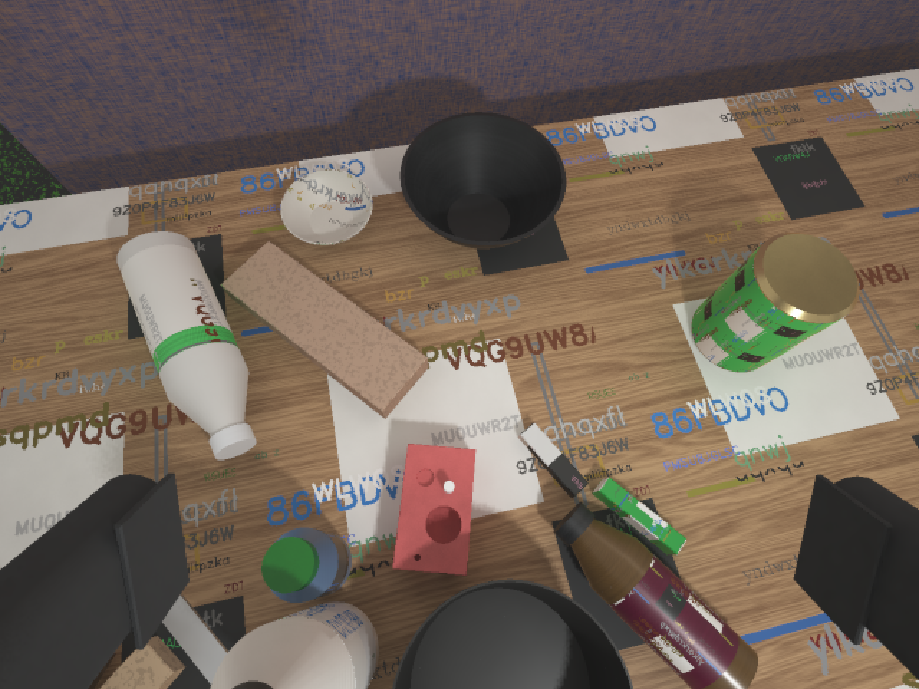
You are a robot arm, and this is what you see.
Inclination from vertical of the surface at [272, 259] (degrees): 90
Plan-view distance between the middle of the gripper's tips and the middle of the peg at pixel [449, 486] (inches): 1.7
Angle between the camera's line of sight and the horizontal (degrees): 67
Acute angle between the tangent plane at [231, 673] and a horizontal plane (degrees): 61
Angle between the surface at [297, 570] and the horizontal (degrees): 0
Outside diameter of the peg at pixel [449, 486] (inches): 0.3
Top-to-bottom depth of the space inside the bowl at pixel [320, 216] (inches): 0.8
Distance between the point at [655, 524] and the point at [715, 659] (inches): 3.5
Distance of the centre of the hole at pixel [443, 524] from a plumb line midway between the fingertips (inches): 0.8
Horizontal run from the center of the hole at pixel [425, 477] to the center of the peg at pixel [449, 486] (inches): 0.7
